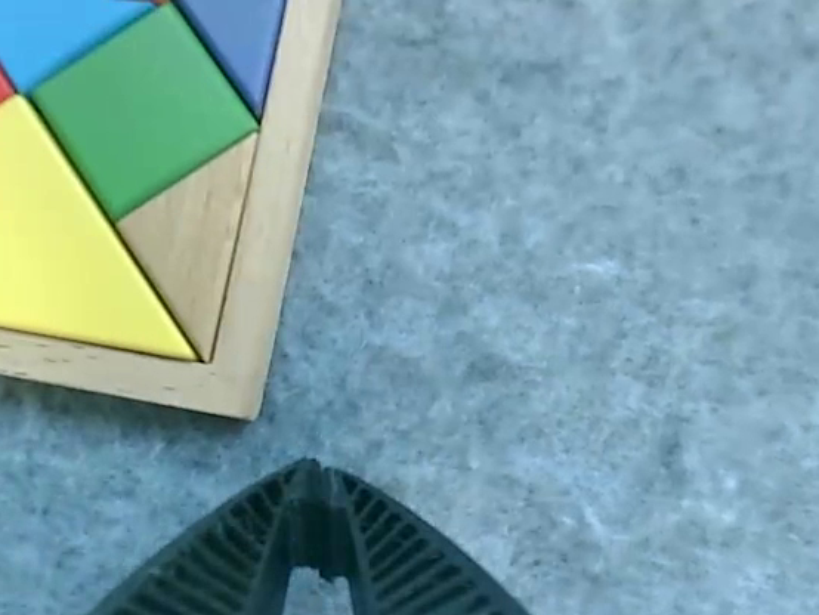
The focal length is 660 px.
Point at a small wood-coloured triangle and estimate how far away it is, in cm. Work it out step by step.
Pixel: (191, 244)
Opposite edges: (119, 223), (233, 247)
Apparent size = √((233 - 119)² + (247 - 223)²) = 116 px
Real size ≈ 2.3 cm
Depth = focal length · real size / apparent size = 660 · 2.3 / 116 = 13.1 cm
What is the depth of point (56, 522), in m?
0.135
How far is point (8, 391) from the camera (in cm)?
13.9
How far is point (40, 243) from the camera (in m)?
0.134
